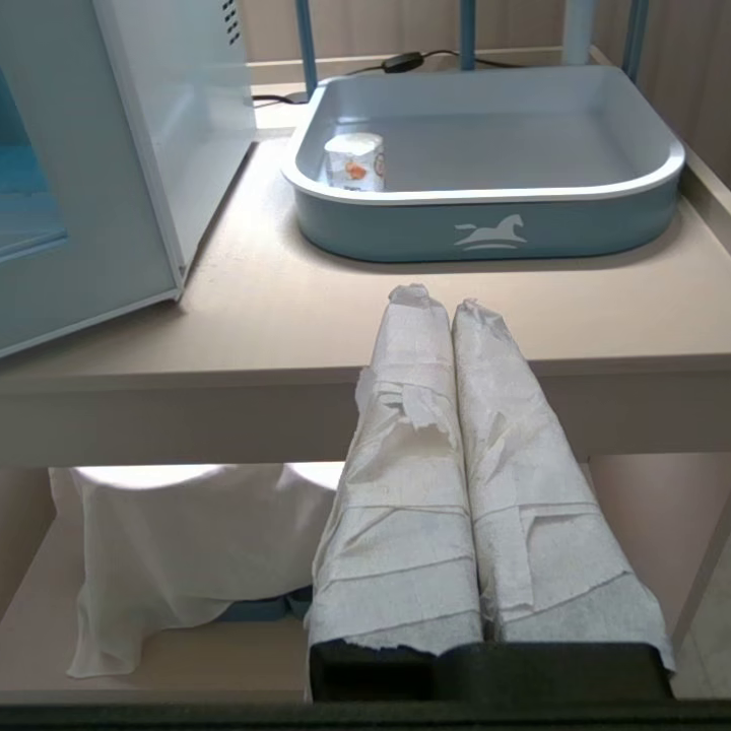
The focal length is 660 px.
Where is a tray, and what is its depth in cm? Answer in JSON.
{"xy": [535, 155], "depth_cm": 70.4}
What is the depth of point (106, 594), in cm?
78.0
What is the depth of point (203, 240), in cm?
59.0
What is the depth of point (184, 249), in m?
0.515
